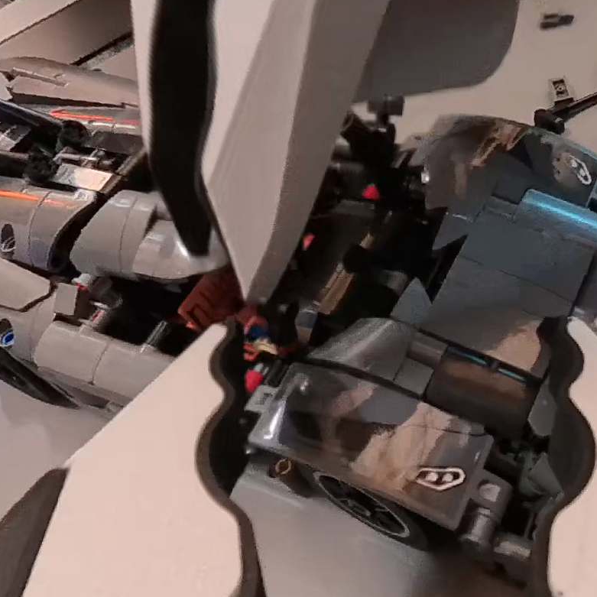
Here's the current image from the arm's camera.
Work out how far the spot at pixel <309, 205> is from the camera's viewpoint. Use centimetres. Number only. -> 11.5
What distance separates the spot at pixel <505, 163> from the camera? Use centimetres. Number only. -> 17.4
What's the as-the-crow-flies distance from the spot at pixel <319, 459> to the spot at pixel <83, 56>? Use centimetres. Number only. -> 39.9
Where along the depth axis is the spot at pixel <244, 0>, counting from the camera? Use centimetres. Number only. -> 10.0
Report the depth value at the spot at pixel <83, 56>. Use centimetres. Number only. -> 45.9
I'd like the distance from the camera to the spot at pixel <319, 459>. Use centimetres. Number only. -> 13.7
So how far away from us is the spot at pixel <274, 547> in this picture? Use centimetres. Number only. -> 18.2
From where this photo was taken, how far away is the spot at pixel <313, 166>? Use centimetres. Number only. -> 11.0
